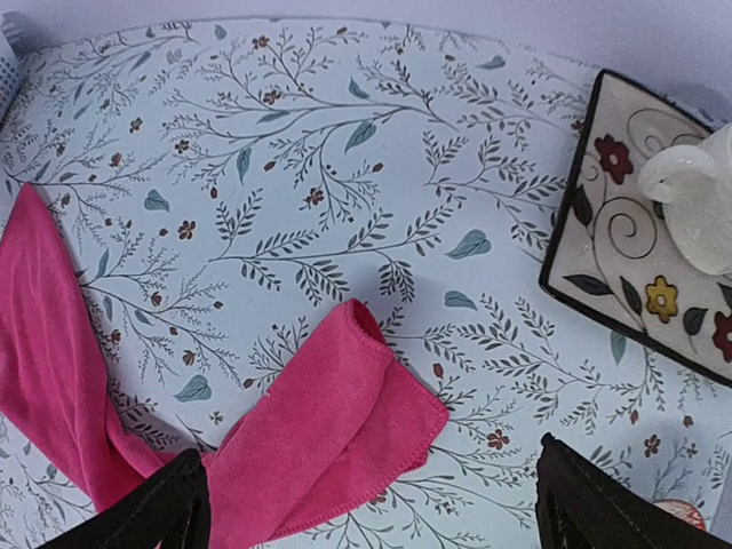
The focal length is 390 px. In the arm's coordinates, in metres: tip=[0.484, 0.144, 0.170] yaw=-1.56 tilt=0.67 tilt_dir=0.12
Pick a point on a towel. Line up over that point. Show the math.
Towel: pixel (347, 422)
Going straight down, the gripper lands at: (392, 406)
Error right in the picture ≈ -0.027 m
Error up in the picture ≈ -0.008 m
Picture right, in the arm's axes = (cos(yaw), sin(yaw)) = (cos(-1.56), sin(-1.56)) = (0.011, -1.000)
Picture up, in the arm's axes = (-sin(yaw), cos(yaw)) = (1.000, 0.011)
Move = error right · picture right + error up · picture up = -0.027 · (0.011, -1.000) + (-0.008) · (1.000, 0.011) = (-0.008, 0.027) m
Target = tip + move = (0.484, 0.144) + (-0.008, 0.027) = (0.476, 0.171) m
Length of the move = √((-0.008)² + 0.027²) = 0.028 m
Lined up before moving (within 0.02 m)? 0.028 ≥ 0.02, so no
